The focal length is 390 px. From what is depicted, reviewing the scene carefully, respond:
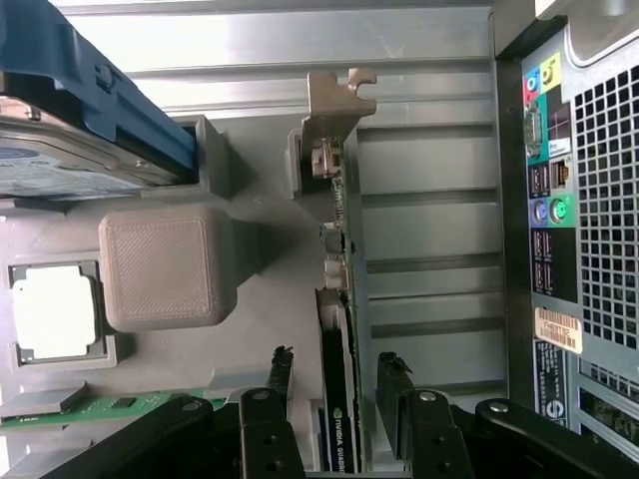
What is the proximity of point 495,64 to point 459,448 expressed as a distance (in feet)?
0.704

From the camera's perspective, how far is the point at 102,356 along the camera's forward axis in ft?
0.709

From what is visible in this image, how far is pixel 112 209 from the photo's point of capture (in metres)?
0.223

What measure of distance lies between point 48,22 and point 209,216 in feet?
0.164

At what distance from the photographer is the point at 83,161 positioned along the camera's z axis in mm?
130

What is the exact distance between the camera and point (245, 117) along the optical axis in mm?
229

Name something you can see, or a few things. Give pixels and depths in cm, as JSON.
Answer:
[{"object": "gpu", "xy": [337, 329], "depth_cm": 15.7}]

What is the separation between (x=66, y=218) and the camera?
0.734 feet

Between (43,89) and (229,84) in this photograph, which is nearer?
(43,89)

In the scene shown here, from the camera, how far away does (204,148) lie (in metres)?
0.189

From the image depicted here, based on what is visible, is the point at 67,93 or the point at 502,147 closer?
the point at 67,93

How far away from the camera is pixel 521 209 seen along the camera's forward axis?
0.222 m

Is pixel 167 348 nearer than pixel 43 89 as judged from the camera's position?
No

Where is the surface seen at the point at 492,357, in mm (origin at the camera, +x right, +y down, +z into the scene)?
(107, 70, 241)

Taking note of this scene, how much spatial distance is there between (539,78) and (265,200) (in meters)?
0.162

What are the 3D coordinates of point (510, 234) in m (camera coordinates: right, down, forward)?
(0.109, -0.006, 0.223)

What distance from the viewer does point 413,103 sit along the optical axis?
23.7 cm

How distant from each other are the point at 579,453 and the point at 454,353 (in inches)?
6.60
